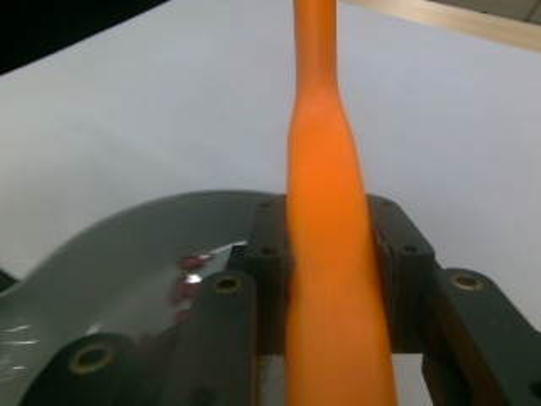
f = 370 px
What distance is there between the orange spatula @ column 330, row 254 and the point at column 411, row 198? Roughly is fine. 6 inches.
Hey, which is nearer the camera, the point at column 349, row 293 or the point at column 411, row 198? The point at column 349, row 293.
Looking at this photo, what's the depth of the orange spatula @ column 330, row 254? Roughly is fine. 3 inches.
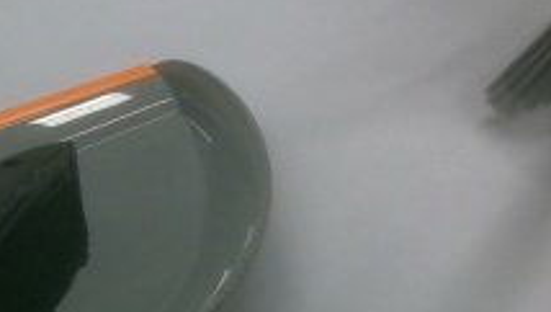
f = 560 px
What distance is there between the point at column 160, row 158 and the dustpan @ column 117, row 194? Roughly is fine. 1 inch.
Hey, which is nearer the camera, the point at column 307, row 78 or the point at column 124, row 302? The point at column 124, row 302.
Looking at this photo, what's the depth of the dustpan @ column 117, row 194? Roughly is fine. 8 inches.
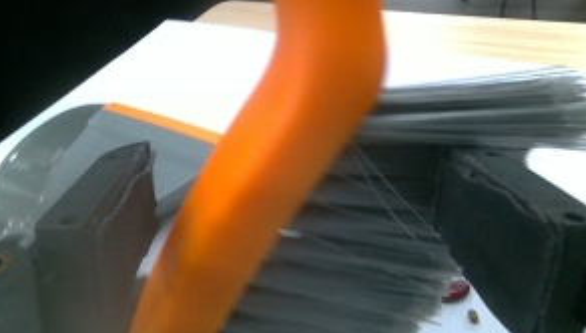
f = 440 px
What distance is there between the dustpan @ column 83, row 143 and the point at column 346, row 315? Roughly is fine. 13 inches.
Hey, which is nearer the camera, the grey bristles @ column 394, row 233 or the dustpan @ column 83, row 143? The grey bristles.
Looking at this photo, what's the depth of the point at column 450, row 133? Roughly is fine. 4 inches.
